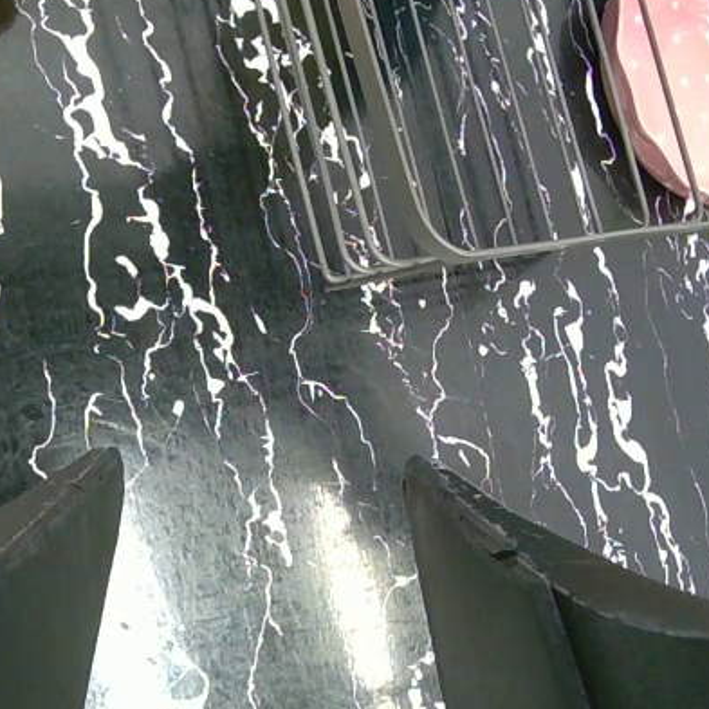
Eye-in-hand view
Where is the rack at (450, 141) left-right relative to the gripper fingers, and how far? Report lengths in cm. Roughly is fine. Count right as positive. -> 10
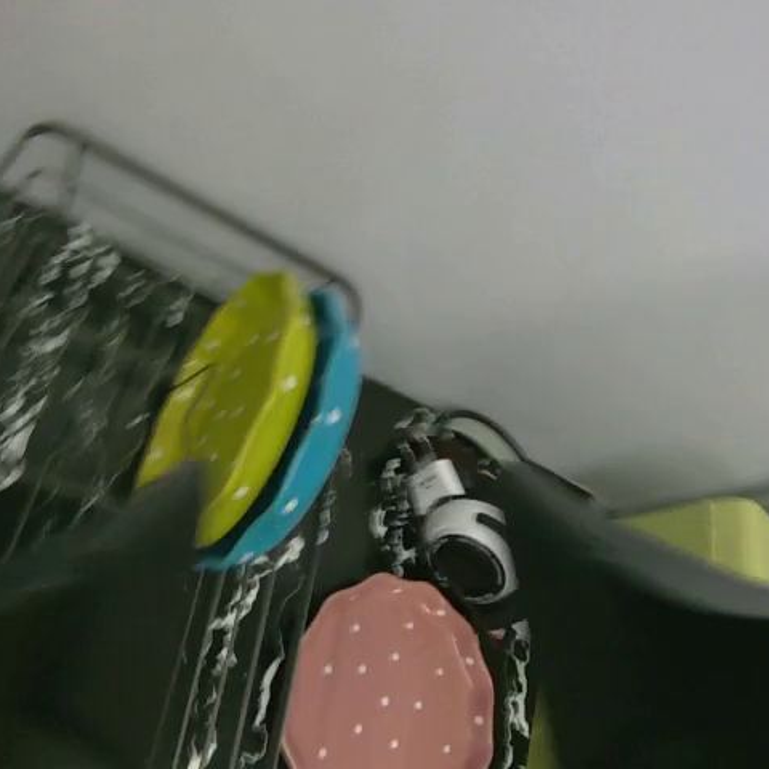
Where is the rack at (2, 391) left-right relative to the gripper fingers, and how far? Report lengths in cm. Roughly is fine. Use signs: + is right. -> -24
